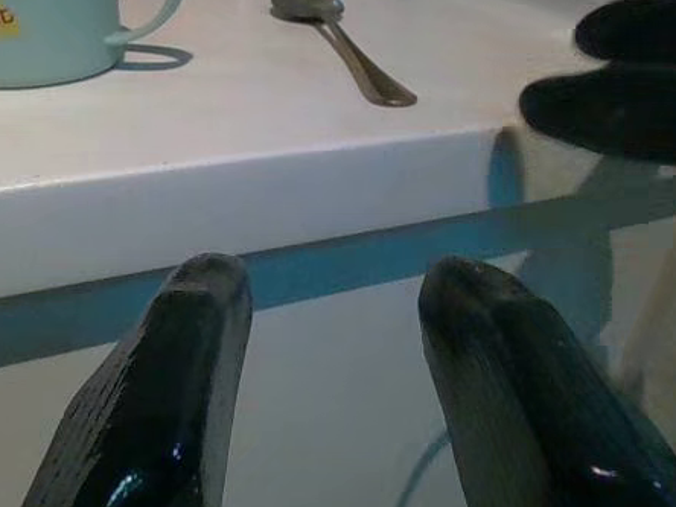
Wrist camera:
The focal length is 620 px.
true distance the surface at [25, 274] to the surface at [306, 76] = 5.7 inches
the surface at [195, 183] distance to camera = 7.2 inches
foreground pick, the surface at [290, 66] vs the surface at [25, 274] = the surface at [25, 274]
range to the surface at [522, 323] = 3.0 inches
